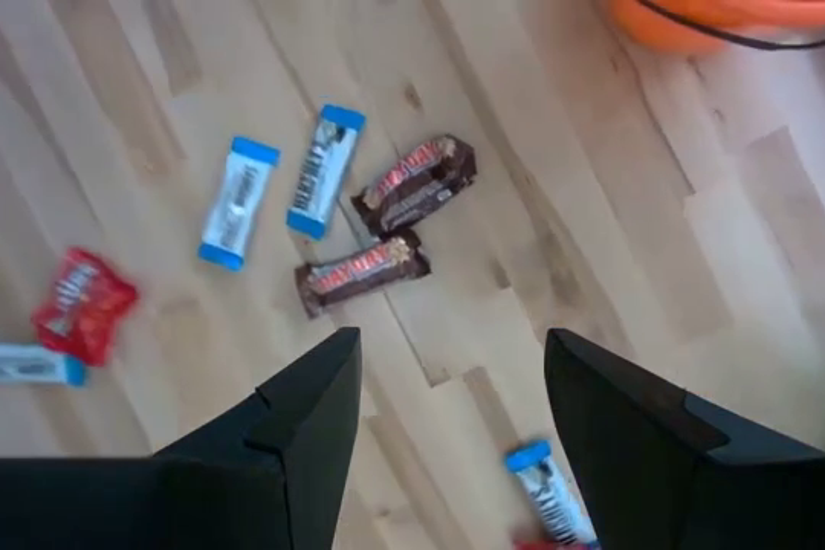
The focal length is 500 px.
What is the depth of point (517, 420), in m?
0.37
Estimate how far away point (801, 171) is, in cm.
34.3
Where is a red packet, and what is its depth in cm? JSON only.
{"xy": [90, 300], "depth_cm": 36.7}
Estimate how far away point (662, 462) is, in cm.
6.7
